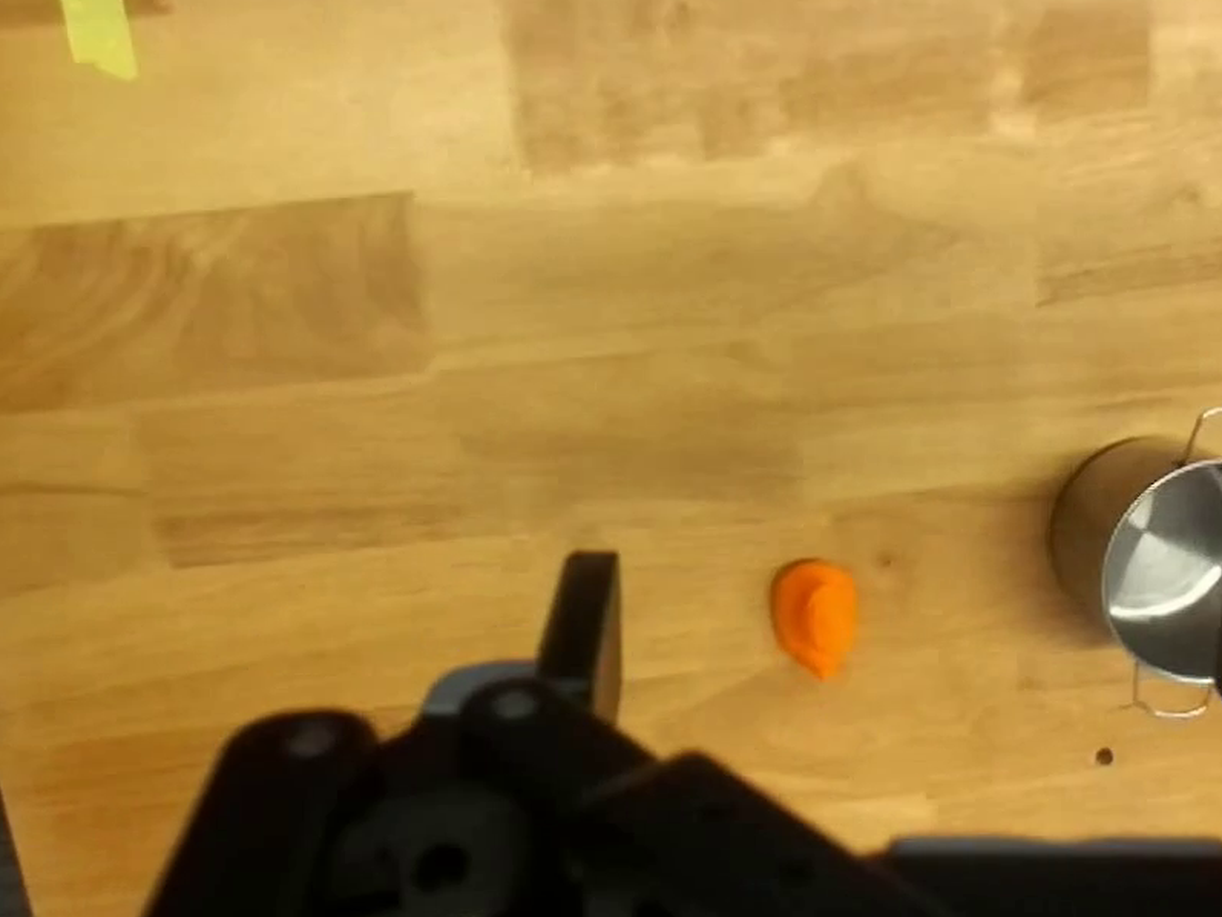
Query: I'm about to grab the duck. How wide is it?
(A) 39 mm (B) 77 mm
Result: (A)
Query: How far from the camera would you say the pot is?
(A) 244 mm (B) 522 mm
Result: (B)
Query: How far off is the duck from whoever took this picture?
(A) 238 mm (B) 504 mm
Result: (B)
